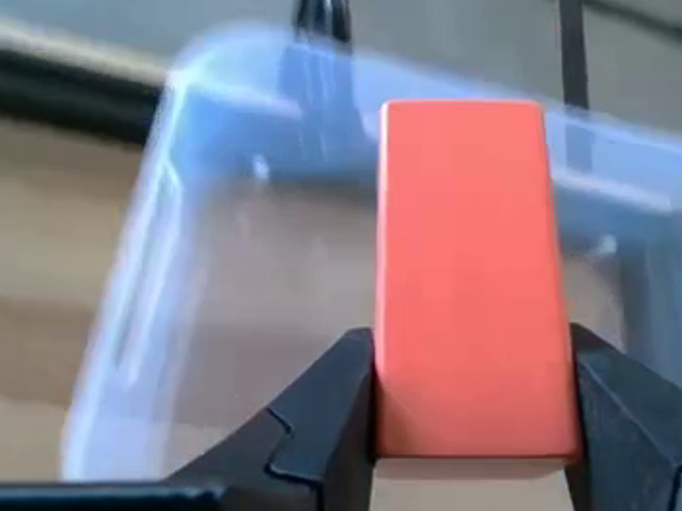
Q1. Does the spot at pixel [628, 20] appear closer to the camera than the spot at pixel [410, 389] in this picture? True or false?
A1. False.

Q2. Measured from the camera, is the spot at pixel [57, 212] farther than the red block near [473, 284]? True or false?
A2. True.

Q3. Say whether the spot at pixel [47, 193] is located less than 20 inches from the camera that shot this. True or false?
A3. True.

Q4. What is the distance between the camera and the spot at pixel [197, 352]?
A4. About 8.8 inches.

Q5. In this picture, how far from the camera is the spot at pixel [679, 259]?
A5. About 9.8 inches.

Q6. Tell me the distance from the viewpoint to the spot at pixel [96, 59].
A6. About 9.7 inches.

Q7. how far away is the red block near [473, 284] from the spot at pixel [47, 193]
A7. About 7.5 inches.

Q8. how far between the spot at pixel [197, 352] and the spot at pixel [410, 389]
A8. About 5.8 inches.

